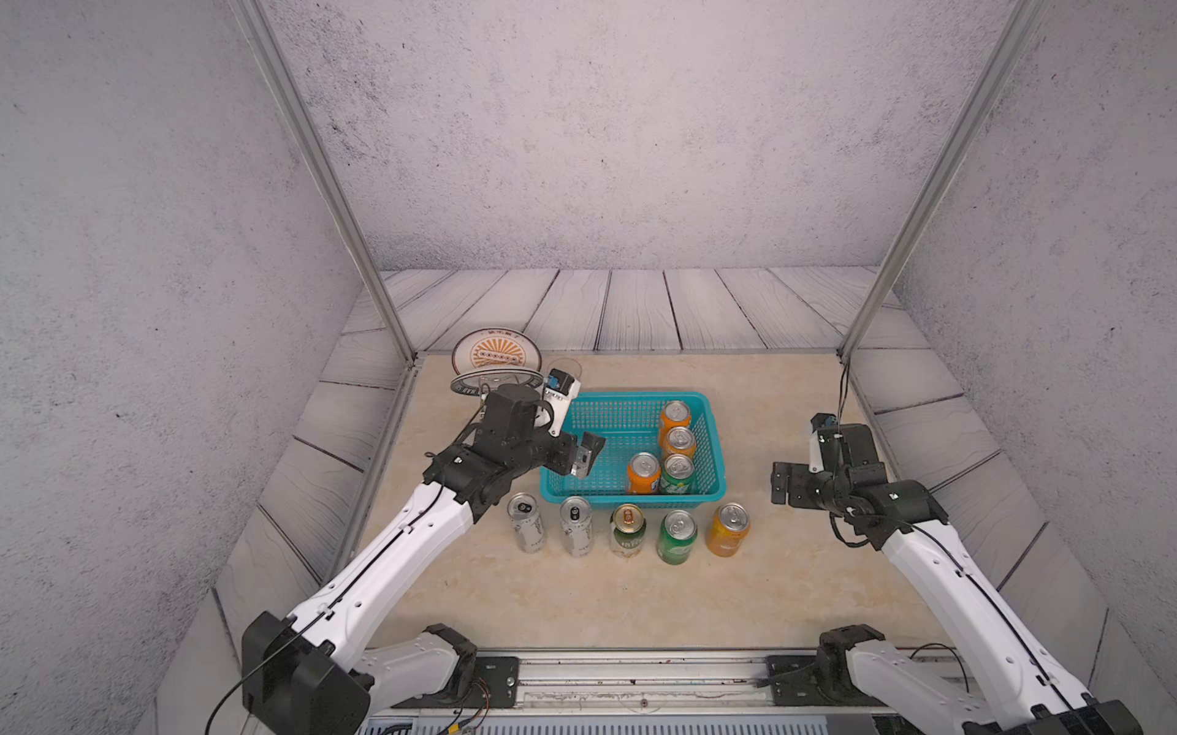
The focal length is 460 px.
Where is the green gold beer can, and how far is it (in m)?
(627, 520), 0.812 m
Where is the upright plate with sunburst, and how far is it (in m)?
(478, 347), 1.034 m
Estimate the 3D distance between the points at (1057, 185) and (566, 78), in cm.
77.9
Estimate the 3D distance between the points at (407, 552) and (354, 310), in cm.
73.9
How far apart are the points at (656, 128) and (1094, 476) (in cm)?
85.9
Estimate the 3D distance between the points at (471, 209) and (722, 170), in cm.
51.5
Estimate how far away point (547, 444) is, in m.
0.660
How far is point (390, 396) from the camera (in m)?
1.198
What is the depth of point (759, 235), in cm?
101.4
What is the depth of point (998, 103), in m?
0.789
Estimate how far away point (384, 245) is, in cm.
103.1
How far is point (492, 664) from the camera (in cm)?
75.5
